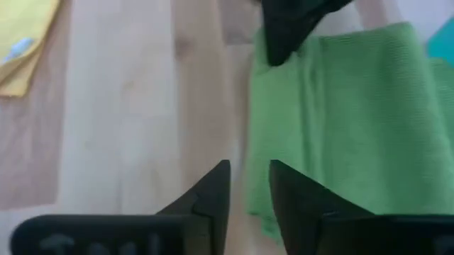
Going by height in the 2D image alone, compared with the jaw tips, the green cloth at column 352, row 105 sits higher.
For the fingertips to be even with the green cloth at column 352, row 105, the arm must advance 8.6 cm.
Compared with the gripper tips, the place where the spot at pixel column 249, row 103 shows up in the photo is higher.
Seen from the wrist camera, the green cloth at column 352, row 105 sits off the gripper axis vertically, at 0.7 cm up.
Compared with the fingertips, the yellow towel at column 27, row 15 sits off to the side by 18.0 cm to the left.
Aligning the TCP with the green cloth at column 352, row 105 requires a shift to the right.
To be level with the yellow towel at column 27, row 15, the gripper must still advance 11.9 cm.
